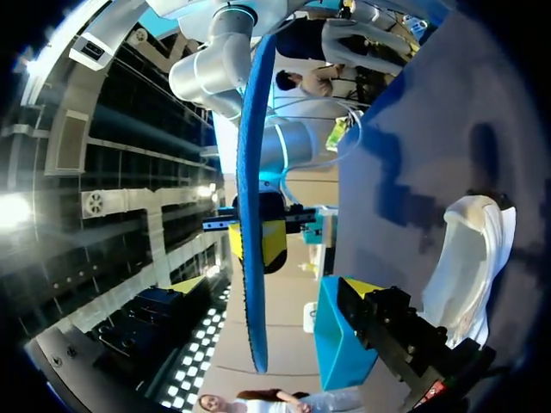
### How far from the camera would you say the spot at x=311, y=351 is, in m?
1.738 m

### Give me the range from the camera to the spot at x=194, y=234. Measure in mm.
6797 mm

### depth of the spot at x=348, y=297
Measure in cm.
8.8 cm

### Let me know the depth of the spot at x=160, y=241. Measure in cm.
501.9 cm

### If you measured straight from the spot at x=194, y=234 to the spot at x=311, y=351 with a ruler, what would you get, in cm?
630.4 cm

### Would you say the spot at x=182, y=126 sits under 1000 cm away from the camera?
yes

